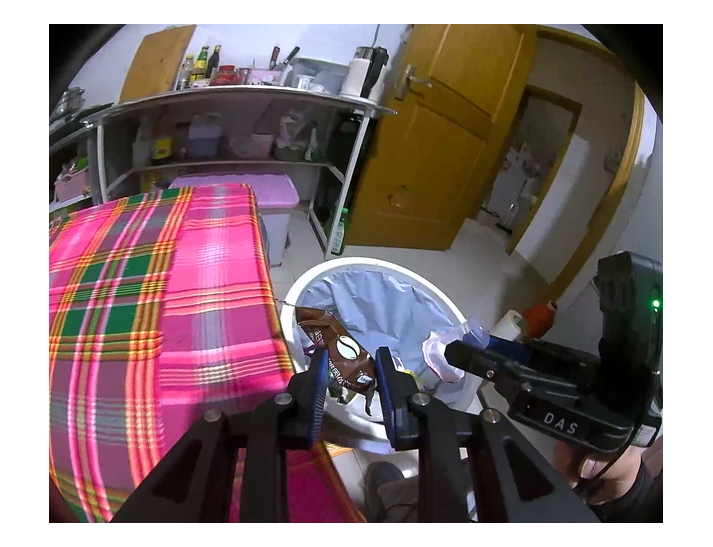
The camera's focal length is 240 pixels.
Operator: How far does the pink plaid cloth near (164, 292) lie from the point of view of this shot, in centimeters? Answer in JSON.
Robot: {"answer_cm": 16.8}
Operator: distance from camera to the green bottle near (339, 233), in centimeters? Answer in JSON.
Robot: {"answer_cm": 106.8}
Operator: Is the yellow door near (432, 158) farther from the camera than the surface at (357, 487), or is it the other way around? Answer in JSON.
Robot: {"answer": "yellow door near (432, 158)"}
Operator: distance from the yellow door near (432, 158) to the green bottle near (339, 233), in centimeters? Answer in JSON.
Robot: {"answer_cm": 62.8}
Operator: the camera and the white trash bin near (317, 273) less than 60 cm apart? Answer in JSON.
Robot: {"answer": true}
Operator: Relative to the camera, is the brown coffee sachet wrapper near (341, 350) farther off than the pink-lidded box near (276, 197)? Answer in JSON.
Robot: {"answer": false}
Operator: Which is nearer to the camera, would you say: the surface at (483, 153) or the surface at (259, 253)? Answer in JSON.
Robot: {"answer": "surface at (259, 253)"}
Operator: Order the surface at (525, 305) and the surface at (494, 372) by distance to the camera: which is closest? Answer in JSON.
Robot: {"answer": "surface at (494, 372)"}
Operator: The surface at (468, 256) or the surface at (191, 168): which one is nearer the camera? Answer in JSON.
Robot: {"answer": "surface at (191, 168)"}
